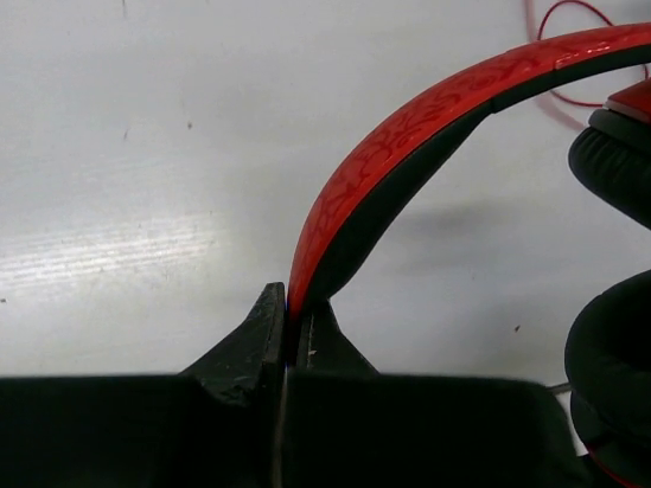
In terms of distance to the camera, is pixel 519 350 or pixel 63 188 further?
pixel 519 350

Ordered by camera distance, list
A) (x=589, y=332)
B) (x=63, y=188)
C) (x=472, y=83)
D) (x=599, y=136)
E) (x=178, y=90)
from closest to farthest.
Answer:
(x=472, y=83), (x=599, y=136), (x=589, y=332), (x=63, y=188), (x=178, y=90)

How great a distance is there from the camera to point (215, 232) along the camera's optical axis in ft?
1.18

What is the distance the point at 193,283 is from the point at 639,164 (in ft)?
0.98

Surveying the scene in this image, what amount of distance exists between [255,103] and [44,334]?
235 millimetres

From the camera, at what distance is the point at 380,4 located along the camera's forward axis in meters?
0.41

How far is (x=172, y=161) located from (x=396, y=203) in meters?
0.28

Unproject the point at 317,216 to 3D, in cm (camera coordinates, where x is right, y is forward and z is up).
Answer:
(-0.2, 12.1, 0.7)

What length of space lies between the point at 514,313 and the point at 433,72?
0.22 meters

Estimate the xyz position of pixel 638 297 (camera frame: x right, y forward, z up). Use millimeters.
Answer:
(113, 168, -19)

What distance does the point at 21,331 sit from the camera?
0.33m

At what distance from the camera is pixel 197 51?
367mm

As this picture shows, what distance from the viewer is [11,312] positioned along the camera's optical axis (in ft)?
1.06

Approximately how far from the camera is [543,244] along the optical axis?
0.42 metres

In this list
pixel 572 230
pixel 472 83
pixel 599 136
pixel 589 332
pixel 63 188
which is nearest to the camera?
pixel 472 83

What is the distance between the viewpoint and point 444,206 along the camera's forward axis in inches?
15.90

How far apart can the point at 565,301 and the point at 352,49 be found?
292 millimetres

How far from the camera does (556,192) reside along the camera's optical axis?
0.43m

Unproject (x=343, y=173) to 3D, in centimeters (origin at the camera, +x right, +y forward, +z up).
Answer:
(0.4, 11.9, 1.8)

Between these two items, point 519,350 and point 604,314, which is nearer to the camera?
point 604,314

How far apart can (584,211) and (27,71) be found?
480 millimetres

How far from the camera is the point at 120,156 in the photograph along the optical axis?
1.144ft
